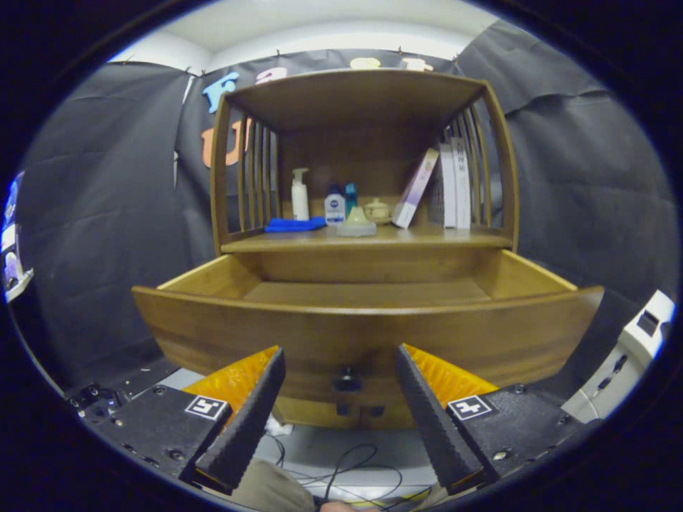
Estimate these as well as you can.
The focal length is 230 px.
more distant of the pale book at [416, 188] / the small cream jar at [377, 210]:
small cream jar
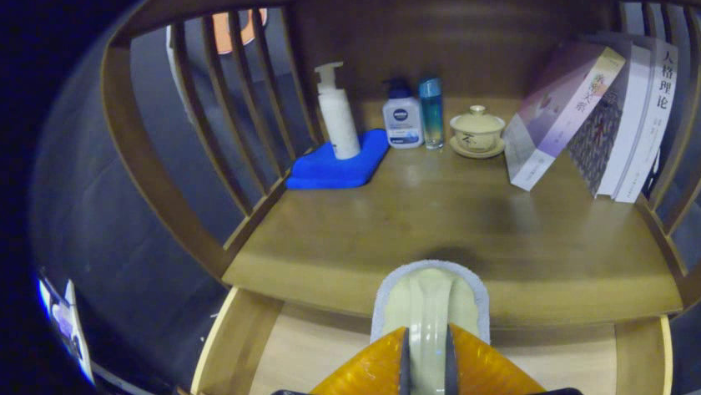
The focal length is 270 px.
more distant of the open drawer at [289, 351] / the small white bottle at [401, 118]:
small white bottle
